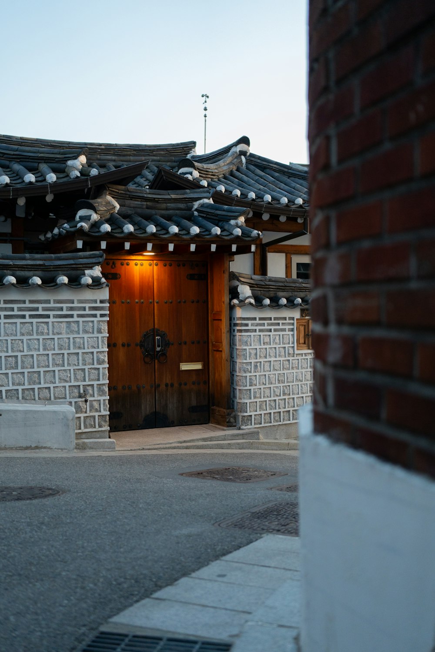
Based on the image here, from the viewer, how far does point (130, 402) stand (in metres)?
10.5

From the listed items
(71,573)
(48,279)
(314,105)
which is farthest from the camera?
(48,279)

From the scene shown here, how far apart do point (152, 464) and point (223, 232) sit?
403 cm

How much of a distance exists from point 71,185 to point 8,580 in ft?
23.7

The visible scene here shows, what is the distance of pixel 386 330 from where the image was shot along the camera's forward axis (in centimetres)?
149

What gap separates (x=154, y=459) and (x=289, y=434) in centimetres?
415

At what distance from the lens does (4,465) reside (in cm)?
717

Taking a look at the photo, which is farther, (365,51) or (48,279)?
(48,279)

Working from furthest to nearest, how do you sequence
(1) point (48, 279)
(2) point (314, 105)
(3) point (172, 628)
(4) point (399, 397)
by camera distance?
1. (1) point (48, 279)
2. (3) point (172, 628)
3. (2) point (314, 105)
4. (4) point (399, 397)

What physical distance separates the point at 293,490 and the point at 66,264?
4742mm

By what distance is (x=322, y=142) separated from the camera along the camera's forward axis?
1.75 m

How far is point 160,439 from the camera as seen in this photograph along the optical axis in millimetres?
9750

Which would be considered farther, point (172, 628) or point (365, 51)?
point (172, 628)

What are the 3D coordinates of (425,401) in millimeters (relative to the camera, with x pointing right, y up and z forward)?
(446, -163, 1359)

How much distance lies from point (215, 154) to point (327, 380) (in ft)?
45.8

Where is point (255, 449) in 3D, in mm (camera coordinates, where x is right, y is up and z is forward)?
(621, -2013, 10359)

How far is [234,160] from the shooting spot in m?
14.1

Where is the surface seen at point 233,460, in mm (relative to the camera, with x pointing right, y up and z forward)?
(218, -1794, 8484)

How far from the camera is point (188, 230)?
391 inches

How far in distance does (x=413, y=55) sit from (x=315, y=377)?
92 centimetres

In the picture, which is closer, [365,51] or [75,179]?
[365,51]

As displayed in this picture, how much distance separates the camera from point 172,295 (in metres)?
10.8

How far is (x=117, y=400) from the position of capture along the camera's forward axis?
1040 cm
